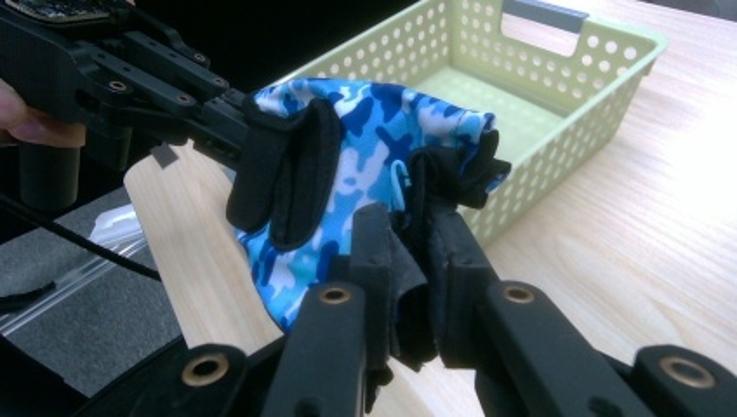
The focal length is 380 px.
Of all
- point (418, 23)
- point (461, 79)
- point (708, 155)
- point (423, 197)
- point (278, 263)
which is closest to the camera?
point (423, 197)

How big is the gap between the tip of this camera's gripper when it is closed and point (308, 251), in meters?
0.04

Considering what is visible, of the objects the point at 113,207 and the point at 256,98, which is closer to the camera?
the point at 256,98

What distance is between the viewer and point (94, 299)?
1.07 meters

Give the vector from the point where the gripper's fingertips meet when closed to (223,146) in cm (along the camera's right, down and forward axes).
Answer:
(-7.1, -3.3, 5.0)

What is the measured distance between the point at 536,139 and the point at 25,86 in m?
0.34

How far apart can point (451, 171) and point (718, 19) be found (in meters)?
0.50

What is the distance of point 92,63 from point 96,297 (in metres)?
1.19

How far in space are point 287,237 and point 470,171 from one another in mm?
77

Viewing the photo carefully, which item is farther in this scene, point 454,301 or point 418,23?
point 418,23

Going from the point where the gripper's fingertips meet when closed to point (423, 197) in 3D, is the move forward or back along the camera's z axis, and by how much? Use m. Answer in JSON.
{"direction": "back", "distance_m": 0.022}

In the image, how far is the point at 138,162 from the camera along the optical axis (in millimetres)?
427

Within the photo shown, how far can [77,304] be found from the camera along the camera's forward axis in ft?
3.52

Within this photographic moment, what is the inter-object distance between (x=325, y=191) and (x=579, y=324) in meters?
0.20

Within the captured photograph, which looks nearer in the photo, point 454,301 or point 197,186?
point 454,301

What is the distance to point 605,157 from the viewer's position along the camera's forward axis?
0.31 m

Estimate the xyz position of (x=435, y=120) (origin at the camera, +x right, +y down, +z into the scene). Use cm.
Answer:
(1.7, -2.1, 9.2)

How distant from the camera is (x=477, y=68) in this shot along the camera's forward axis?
0.41 m

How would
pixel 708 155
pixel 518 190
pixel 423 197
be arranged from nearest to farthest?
pixel 423 197 < pixel 518 190 < pixel 708 155

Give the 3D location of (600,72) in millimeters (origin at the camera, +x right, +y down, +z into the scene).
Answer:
(190, -111, 307)

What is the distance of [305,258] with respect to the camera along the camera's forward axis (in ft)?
0.43

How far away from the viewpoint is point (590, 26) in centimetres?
29.7

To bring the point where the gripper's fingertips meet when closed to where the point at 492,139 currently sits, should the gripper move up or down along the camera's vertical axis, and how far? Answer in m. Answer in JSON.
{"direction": "up", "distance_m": 0.023}

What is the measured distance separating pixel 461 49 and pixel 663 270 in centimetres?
28.5

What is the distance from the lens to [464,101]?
1.267 ft

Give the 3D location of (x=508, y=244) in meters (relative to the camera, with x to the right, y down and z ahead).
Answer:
(0.104, 0.026, 0.278)

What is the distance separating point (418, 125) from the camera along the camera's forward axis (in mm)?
97
